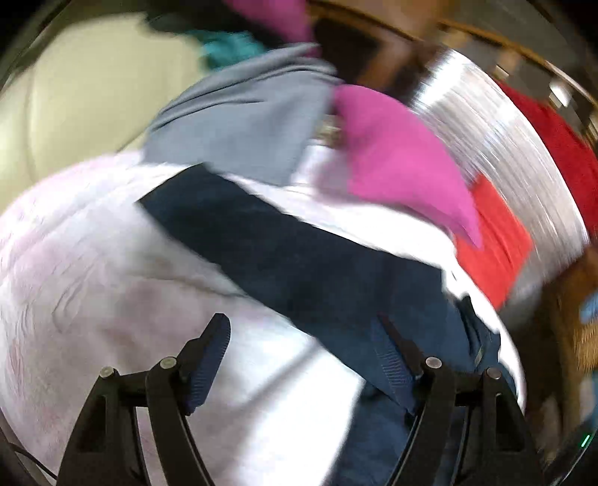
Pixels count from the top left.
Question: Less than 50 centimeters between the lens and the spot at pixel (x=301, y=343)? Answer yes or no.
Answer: Yes

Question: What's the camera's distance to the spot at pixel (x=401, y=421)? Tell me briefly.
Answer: Somewhere near 17.6 centimeters.

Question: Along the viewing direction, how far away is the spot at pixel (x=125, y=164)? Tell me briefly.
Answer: Roughly 23.1 centimeters.

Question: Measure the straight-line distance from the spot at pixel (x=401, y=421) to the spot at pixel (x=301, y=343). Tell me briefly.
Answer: Just about 14.2 centimeters.

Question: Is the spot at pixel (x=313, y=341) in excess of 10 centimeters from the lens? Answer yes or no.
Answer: Yes

